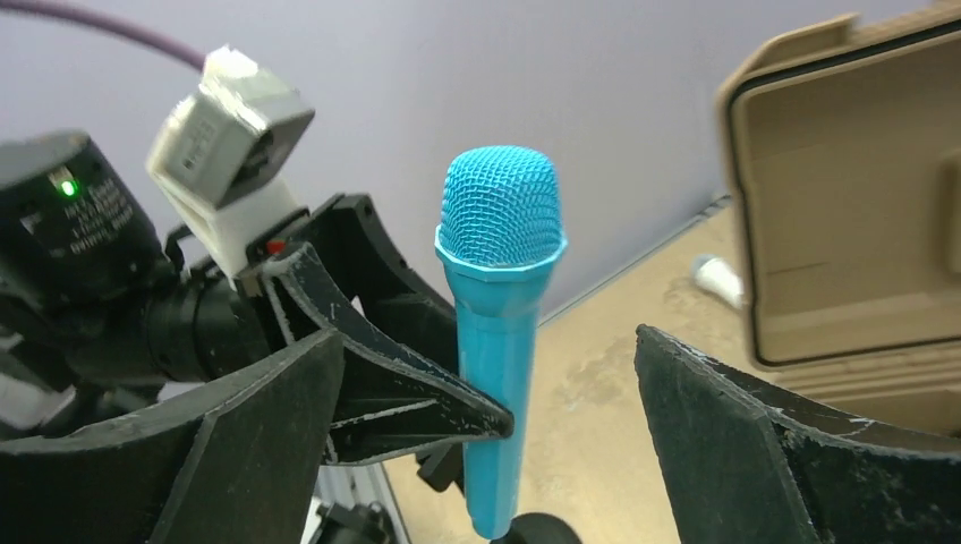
The way the blue microphone must go, vertically in the frame, to land at the tan case located at (839, 104) is up.
The side of the image the tan case located at (839, 104) must move toward to reach the blue microphone is the left.
Pushing the blue microphone to the tan case located at (839, 104) moves it, in depth from the camera, farther
